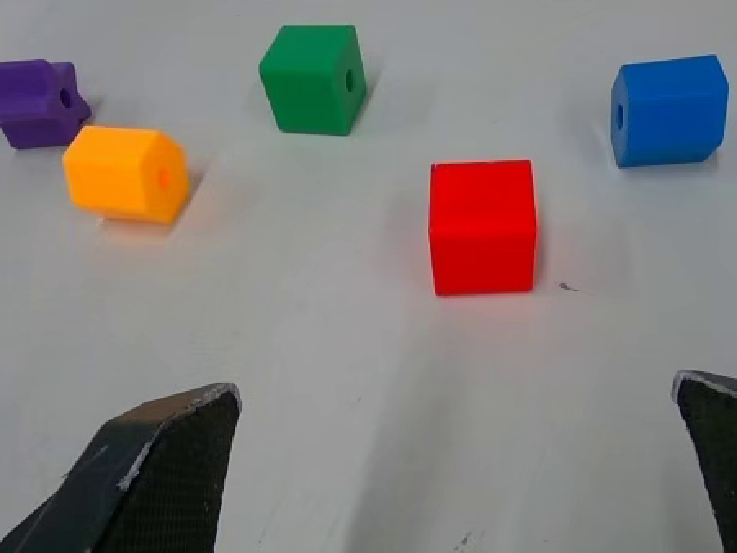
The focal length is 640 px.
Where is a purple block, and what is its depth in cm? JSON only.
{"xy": [31, 98], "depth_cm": 24.6}
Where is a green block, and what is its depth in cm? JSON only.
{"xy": [311, 71], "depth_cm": 22.2}
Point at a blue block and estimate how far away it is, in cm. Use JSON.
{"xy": [670, 102], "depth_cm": 19.0}
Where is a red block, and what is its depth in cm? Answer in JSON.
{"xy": [482, 202], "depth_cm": 17.7}
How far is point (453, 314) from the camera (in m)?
0.184
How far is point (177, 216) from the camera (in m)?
0.222
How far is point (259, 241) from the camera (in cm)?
21.0
